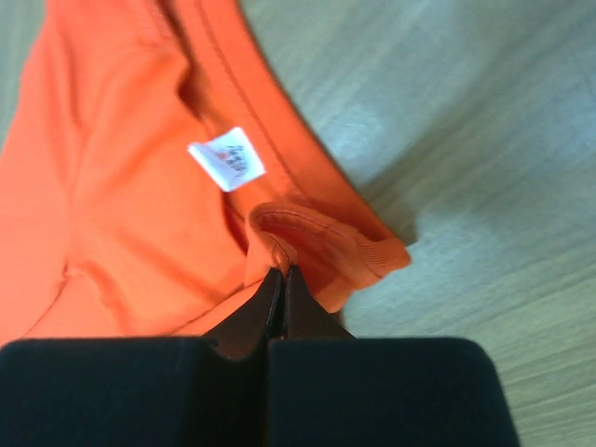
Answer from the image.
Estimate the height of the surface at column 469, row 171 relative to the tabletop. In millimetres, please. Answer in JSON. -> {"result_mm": 0}
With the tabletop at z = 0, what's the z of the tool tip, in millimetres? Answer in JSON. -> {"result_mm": 39}
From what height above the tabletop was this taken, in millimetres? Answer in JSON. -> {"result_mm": 147}
